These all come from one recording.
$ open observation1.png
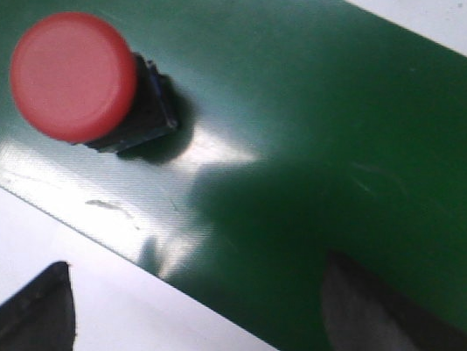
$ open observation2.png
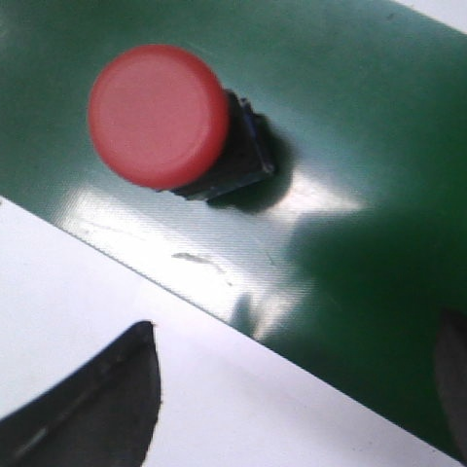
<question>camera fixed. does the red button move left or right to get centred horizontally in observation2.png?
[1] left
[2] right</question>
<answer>2</answer>
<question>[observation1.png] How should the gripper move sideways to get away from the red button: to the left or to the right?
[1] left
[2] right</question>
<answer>2</answer>
